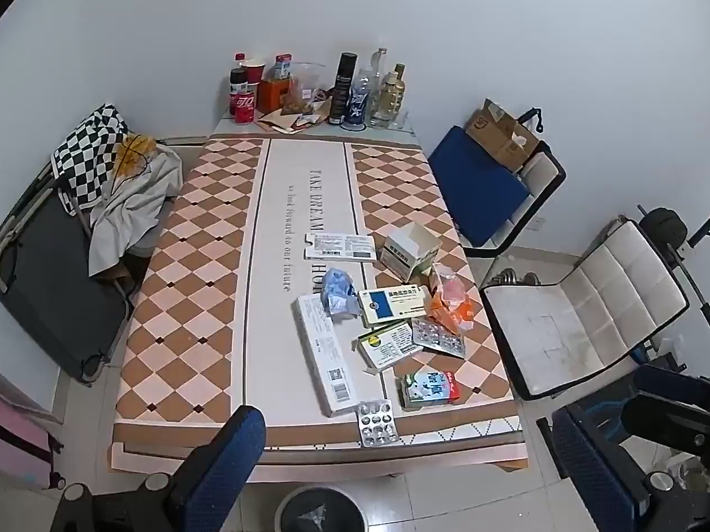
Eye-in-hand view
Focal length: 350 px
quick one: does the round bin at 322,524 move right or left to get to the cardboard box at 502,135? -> right
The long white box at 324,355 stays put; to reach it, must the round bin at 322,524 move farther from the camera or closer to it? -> closer
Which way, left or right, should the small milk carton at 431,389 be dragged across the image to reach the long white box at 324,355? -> left
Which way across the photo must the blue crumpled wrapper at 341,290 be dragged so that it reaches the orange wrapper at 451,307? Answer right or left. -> right
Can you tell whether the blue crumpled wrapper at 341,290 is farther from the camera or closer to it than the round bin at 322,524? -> closer
